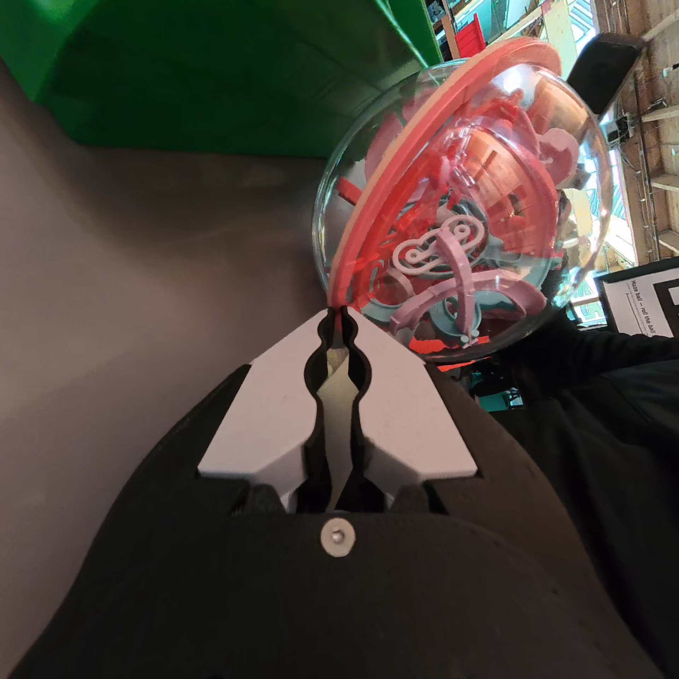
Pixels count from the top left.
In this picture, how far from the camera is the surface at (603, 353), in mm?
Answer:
In this image, the depth of the surface at (603, 353) is roughly 410 mm.
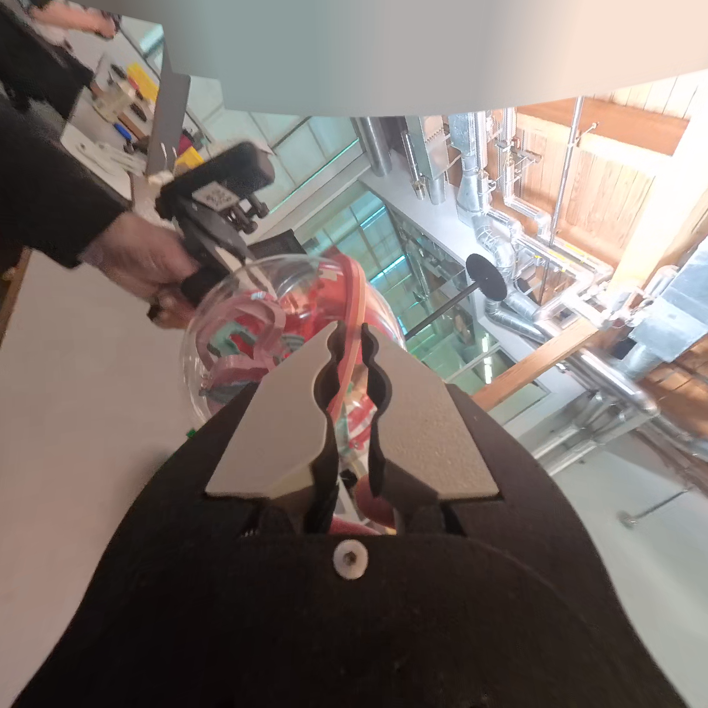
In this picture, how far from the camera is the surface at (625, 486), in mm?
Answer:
In this image, the depth of the surface at (625, 486) is roughly 3645 mm.
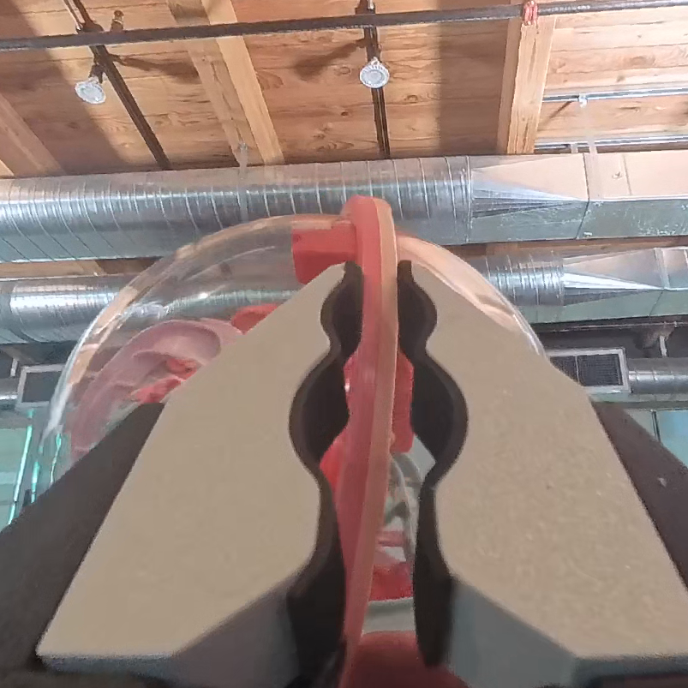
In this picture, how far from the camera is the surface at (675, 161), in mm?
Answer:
In this image, the depth of the surface at (675, 161) is roughly 3026 mm.
